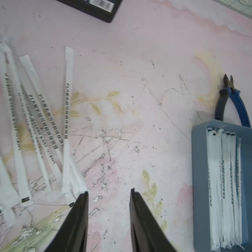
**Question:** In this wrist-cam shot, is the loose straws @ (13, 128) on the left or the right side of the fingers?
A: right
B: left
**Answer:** B

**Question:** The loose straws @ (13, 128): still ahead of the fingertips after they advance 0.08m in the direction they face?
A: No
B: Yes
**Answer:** B

